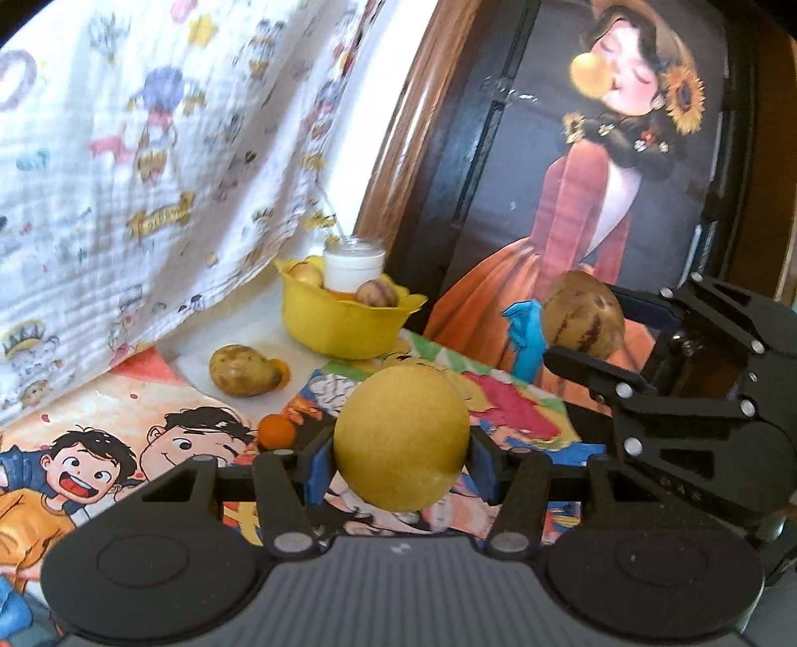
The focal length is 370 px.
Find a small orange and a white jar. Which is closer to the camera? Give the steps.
Small orange: at (277, 432), depth ≈ 29.0 cm
White jar: at (354, 264), depth ≈ 45.5 cm
Comparison: 29.0 < 45.5
Closer: small orange
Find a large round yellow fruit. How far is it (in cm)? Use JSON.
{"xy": [401, 438], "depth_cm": 11.7}
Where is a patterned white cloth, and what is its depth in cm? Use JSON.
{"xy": [125, 174], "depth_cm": 17.0}
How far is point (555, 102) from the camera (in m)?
0.677
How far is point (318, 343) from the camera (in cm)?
47.4
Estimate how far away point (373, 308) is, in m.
0.436
